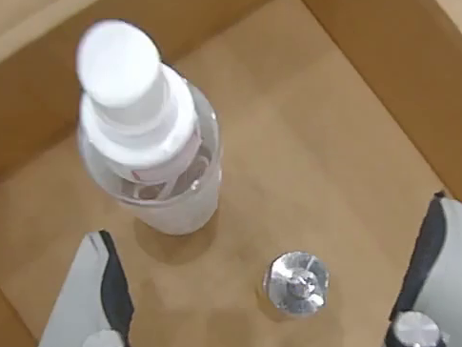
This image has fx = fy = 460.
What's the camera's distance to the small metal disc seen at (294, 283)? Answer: ~169 millimetres
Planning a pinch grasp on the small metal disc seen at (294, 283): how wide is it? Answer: ~24 millimetres
